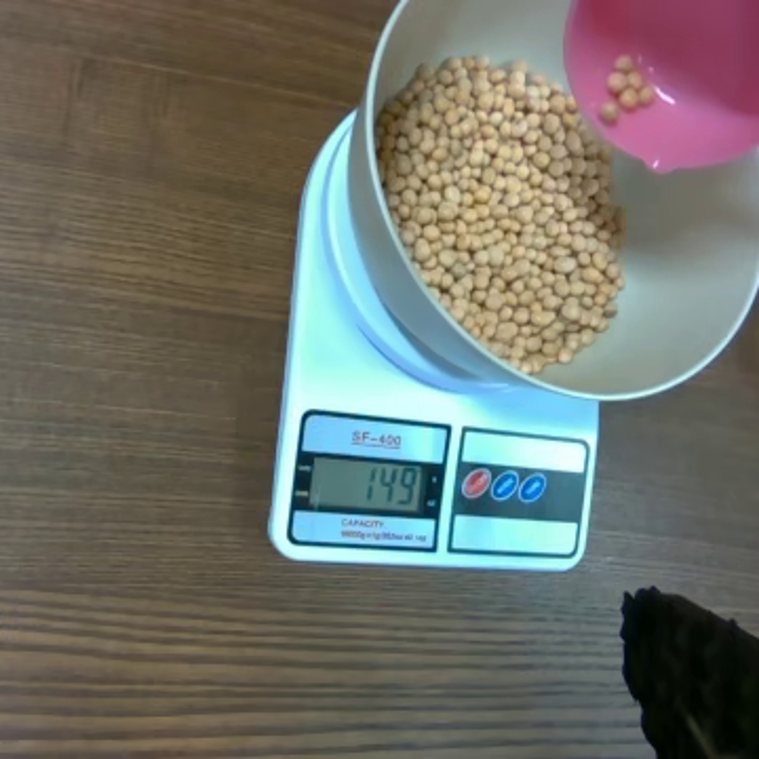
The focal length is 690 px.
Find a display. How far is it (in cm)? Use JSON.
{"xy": [380, 485], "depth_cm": 28.9}
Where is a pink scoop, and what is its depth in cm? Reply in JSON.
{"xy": [747, 62], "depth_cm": 19.9}
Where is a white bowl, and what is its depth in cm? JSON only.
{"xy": [698, 211], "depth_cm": 28.1}
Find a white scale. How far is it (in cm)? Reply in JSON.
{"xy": [433, 460], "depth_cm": 29.6}
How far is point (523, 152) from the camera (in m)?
0.285
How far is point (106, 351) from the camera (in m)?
0.279
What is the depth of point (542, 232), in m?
0.287
